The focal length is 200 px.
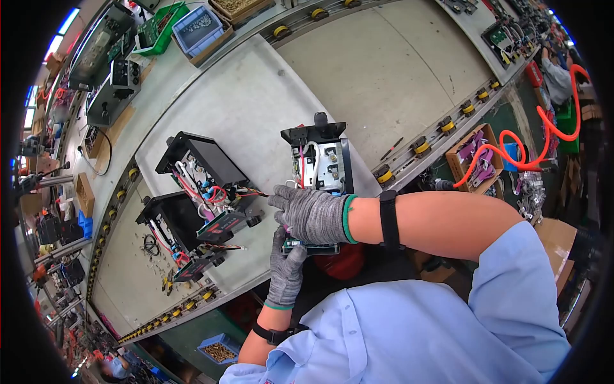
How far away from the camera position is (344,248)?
916mm

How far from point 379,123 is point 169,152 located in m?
0.565

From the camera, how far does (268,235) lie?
518 millimetres

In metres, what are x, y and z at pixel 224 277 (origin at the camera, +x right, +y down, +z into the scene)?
(-0.282, 0.266, 0.532)

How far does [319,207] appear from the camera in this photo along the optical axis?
0.299m

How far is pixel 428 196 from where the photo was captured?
20.5 centimetres

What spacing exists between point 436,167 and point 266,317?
0.582 m

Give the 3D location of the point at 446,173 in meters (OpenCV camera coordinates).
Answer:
(0.399, -0.058, 0.492)

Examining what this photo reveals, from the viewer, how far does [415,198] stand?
0.702 feet

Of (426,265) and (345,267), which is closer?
(345,267)

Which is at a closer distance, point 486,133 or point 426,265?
point 486,133

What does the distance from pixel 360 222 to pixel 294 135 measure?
7.23 inches

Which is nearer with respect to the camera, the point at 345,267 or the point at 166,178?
the point at 166,178

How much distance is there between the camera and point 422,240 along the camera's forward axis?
201mm

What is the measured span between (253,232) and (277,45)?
0.574 meters

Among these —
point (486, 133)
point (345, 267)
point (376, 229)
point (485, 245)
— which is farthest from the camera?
point (345, 267)

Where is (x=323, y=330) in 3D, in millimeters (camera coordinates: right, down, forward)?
(18, 257, 301)

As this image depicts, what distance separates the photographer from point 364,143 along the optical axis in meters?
0.550

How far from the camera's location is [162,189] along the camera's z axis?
495 mm

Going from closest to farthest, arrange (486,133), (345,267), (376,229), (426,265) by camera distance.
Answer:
1. (376,229)
2. (486,133)
3. (345,267)
4. (426,265)

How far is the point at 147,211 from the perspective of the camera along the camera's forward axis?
1.156ft

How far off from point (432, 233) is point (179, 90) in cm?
71.3

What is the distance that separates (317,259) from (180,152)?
82.6cm
